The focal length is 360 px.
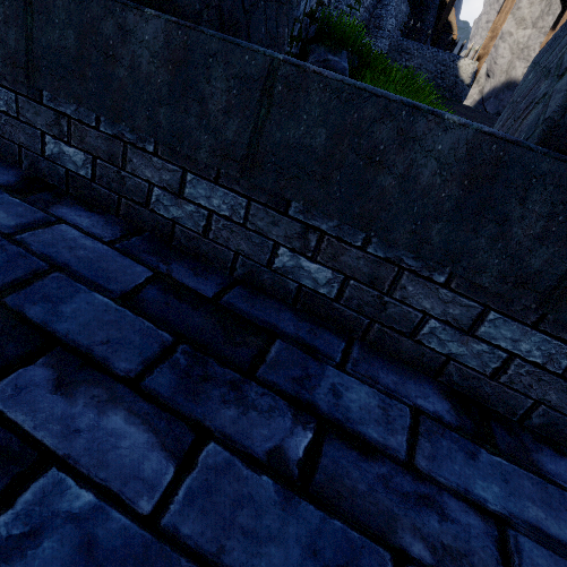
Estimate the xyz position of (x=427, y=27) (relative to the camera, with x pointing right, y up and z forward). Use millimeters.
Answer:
(14375, 25655, 34281)

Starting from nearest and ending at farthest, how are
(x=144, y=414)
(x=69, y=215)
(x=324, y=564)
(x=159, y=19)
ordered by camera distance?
(x=324, y=564), (x=144, y=414), (x=159, y=19), (x=69, y=215)

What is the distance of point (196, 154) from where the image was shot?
1.68m

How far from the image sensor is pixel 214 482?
3.47ft

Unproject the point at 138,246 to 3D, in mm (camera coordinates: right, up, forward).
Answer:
(-757, 201, 1874)

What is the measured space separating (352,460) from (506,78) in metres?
71.4

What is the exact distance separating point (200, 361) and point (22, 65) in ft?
6.13

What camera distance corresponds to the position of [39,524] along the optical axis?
2.86 feet

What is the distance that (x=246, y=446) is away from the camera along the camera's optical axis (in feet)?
3.91

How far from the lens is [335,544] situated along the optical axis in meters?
1.04

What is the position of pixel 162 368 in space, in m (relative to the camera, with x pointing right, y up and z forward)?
(-0.43, -0.29, 1.31)

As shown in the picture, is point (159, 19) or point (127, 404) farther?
point (159, 19)

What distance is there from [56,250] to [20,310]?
1.31ft

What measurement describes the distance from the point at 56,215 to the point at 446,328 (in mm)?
2005

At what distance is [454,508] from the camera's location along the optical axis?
4.13 feet

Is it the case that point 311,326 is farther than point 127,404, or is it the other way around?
point 311,326

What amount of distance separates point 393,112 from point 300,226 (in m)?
0.61

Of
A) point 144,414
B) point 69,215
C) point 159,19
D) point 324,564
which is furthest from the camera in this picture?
point 69,215

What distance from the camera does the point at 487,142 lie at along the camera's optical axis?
1246 mm

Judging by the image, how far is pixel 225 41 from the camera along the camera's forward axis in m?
1.41

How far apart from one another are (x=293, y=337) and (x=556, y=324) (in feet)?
3.44

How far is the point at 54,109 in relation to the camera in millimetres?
1883

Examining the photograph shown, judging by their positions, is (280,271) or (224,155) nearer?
(224,155)
